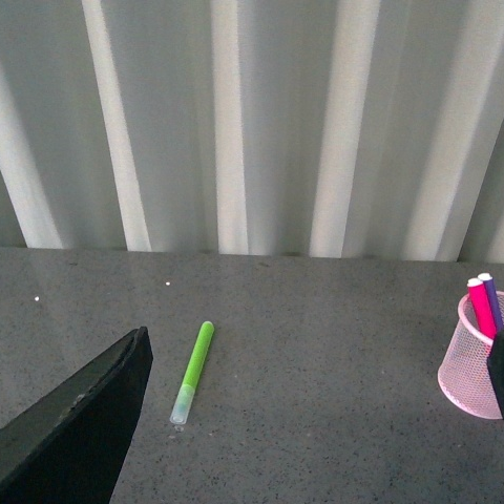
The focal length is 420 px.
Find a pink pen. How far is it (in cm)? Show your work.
Pixel: (475, 286)
Opposite edges: (473, 279), (490, 337)
Size in pixels = √((490 − 473)² + (337 − 279)²) = 60 px
True size ≈ 5.7 cm
Distance = focal length × true size / size in pixels = 420 × 5.7 / 60 = 39.9 cm
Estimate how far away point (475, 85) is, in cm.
52.3
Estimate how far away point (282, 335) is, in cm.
50.9
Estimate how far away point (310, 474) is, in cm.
36.1
